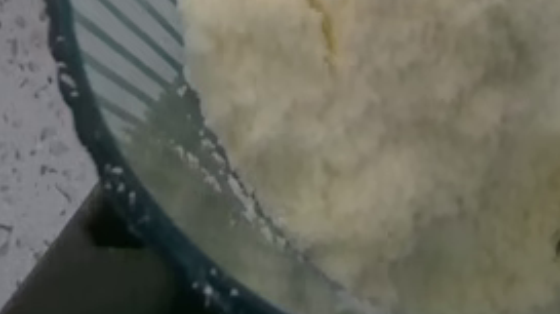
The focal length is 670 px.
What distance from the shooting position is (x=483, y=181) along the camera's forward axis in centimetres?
10.8

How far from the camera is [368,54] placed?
0.108 metres

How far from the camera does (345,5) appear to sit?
10.8 centimetres

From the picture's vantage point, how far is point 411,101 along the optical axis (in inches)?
4.27

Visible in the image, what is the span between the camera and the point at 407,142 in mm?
109

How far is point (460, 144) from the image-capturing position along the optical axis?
10.9 centimetres

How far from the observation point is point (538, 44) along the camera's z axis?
10.9cm

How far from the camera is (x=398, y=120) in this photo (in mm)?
109

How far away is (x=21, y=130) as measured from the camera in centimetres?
16.6
